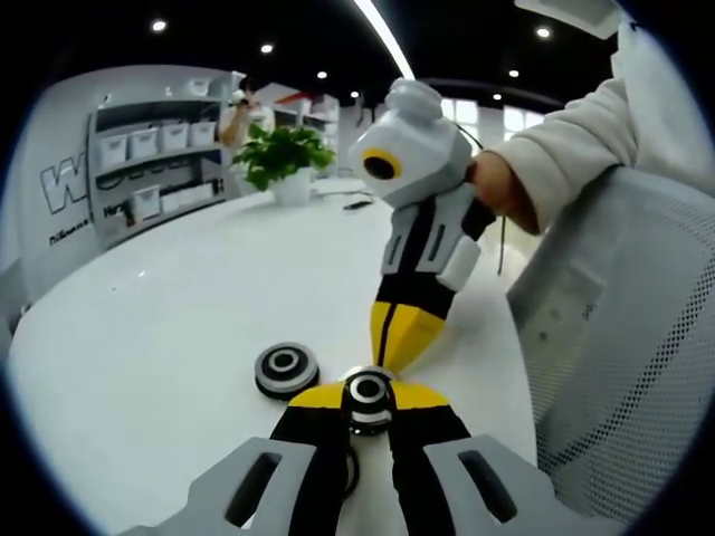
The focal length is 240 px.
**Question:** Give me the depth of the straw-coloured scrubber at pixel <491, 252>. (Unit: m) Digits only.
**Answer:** no straw-coloured scrubber in view

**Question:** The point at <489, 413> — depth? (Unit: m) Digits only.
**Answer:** 0.12

